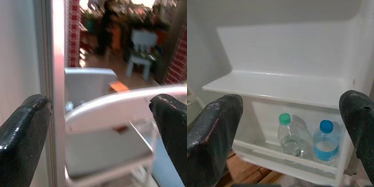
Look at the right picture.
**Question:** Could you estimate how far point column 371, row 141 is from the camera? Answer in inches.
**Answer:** 2.7 inches

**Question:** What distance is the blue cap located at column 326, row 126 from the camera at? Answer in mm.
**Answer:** 341 millimeters

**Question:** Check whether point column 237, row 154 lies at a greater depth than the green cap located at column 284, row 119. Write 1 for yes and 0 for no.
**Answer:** 1

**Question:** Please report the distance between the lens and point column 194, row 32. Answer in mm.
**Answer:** 345 millimeters

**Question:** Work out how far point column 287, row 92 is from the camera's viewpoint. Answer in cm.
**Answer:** 31.0 centimeters

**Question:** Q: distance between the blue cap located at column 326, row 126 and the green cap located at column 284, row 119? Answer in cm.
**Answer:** 10.4 centimeters

